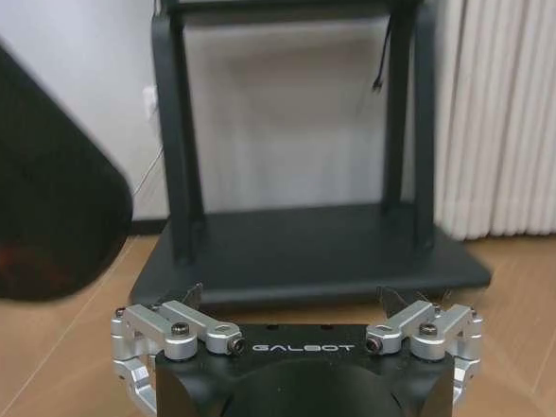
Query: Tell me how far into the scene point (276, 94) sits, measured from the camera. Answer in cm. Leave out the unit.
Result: 100.0
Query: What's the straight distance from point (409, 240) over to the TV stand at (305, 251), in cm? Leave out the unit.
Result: 24.0
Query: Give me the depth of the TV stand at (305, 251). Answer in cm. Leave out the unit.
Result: 82.2
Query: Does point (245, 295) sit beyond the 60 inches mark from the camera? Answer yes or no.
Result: No.
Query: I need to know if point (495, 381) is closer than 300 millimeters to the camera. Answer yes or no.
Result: No.
